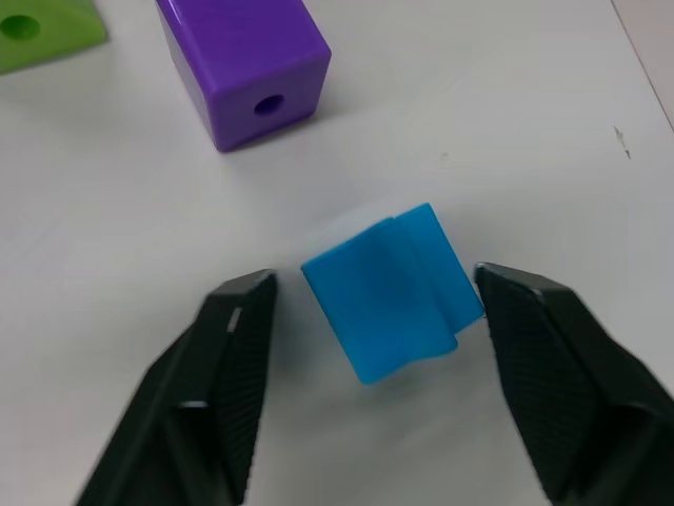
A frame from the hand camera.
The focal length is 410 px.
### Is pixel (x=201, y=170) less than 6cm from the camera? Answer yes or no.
no

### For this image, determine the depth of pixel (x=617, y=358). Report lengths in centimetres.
6.3

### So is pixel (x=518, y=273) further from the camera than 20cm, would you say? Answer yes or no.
no

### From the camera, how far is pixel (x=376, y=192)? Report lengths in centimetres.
11.3

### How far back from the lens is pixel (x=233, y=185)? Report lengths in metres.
0.107

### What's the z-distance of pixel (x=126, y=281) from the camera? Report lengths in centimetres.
9.8

